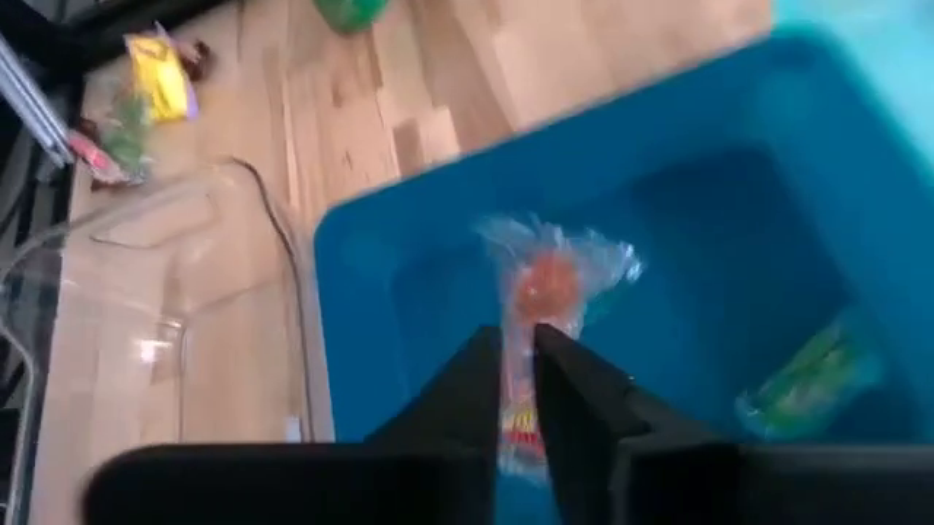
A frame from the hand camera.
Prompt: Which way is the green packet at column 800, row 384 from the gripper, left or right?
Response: right

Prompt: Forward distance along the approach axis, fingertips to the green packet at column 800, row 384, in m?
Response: 0.079 m more.

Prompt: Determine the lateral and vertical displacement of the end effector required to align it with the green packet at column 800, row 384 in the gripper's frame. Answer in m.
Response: Move the gripper 0.131 m to the right and 0.067 m down.

